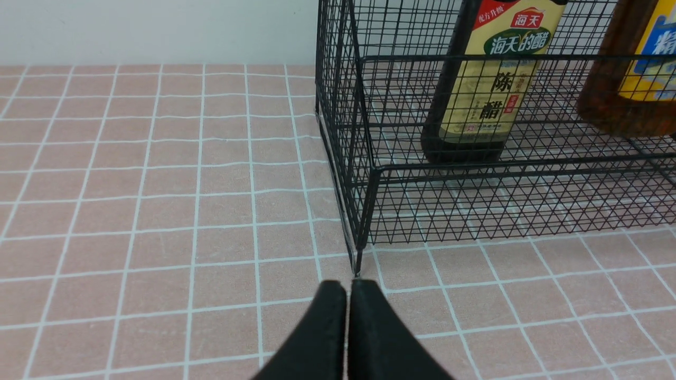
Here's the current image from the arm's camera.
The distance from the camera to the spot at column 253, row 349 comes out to 32.6 cm.
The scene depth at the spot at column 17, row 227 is 38.0 cm.
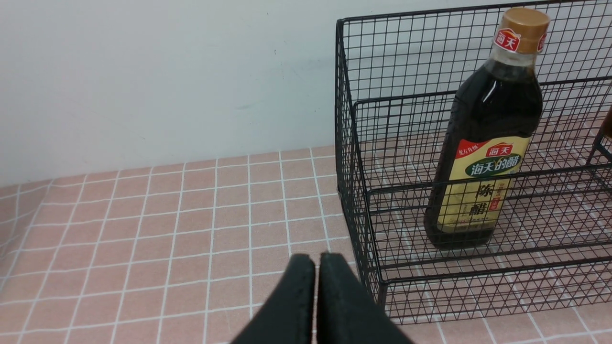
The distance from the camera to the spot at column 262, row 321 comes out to 8.1 cm.
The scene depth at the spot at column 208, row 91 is 58.2 cm.
